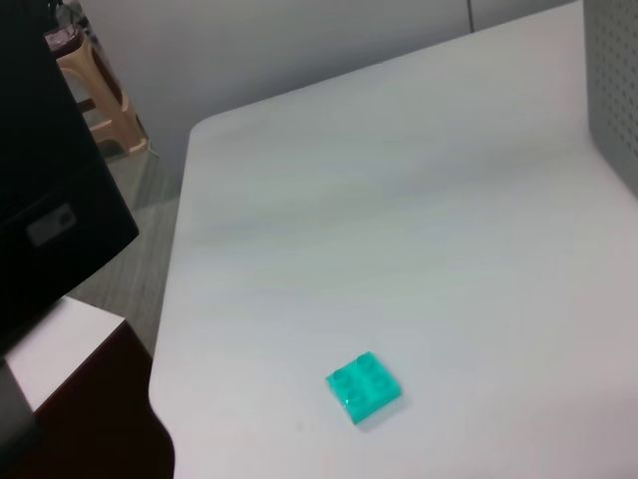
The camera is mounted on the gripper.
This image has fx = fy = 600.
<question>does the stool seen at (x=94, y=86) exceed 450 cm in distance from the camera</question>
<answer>No.</answer>
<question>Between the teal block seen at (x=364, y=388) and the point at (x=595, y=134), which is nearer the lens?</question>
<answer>The teal block seen at (x=364, y=388).</answer>
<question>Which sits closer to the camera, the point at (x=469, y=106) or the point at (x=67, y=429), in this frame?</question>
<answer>The point at (x=469, y=106).</answer>
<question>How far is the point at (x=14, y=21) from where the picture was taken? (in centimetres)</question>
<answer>54.0 cm.</answer>
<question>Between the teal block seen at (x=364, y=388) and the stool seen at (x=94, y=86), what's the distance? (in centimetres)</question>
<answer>227.2 cm.</answer>
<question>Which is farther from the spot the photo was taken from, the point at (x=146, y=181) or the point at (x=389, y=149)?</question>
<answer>The point at (x=146, y=181).</answer>
